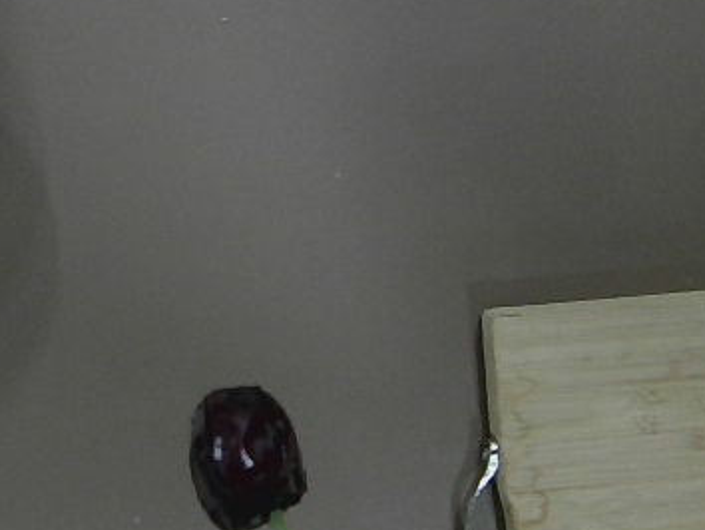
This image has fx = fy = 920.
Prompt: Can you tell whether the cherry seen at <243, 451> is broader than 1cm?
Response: yes

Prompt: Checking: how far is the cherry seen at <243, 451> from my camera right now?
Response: 20cm

